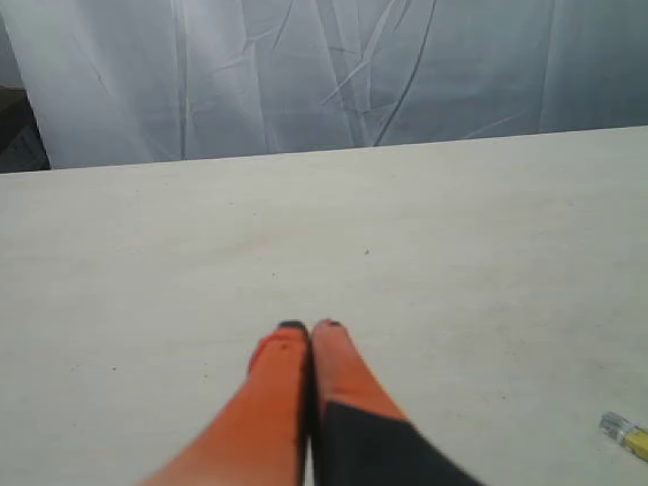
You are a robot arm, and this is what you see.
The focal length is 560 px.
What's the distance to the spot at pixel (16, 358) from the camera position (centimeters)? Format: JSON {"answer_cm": 41.0}
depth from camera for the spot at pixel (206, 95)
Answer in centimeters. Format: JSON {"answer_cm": 78.2}
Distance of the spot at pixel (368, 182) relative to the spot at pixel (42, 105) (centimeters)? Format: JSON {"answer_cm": 46.8}
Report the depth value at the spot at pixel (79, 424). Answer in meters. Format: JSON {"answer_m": 0.359}
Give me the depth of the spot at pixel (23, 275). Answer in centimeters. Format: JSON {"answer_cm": 49.7}
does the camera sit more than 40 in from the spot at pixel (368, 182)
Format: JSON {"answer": false}
